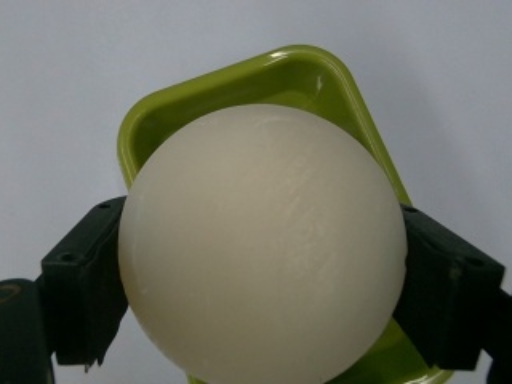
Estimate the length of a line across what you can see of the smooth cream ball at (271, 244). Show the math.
Actual span ~ 6.3 cm
Edges: (120, 244), (405, 244)
Apparent span = 405 - 120 = 285 px
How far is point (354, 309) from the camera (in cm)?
7.1
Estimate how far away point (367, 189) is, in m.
0.071
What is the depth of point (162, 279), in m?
0.072
